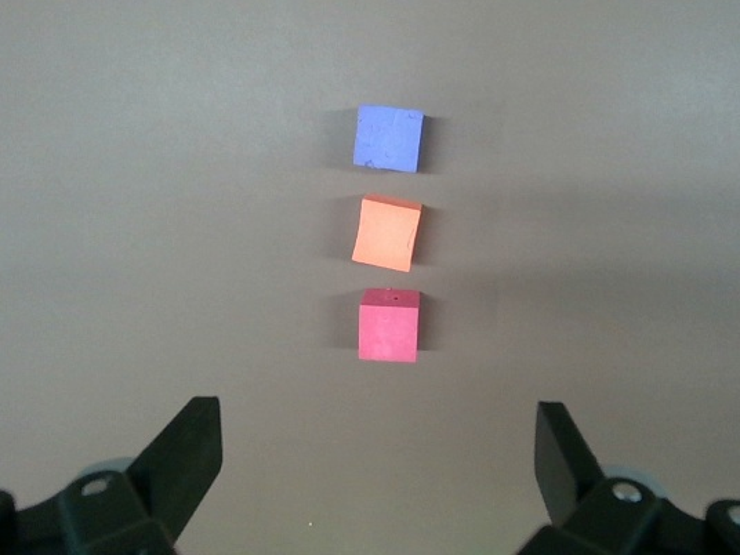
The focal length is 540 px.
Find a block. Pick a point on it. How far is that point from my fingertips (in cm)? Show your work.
Where the fingertips would meet: at (379, 431), depth: about 16.4 cm
Block: at (388, 133), depth: about 51.2 cm
Forward = object depth - fingertip depth = 51.2 - 16.4 = 34.8 cm
Right of the fingertips: about -1.3 cm
Down from the fingertips: about -15.4 cm
Total distance = sqrt(forward^2 + right^2 + down^2) = sqrt(34.8^2 + (-1.3)^2 + (-15.4)^2) = 38.1 cm
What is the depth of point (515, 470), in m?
0.63
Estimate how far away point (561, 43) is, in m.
0.55
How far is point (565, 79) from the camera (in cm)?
55.6
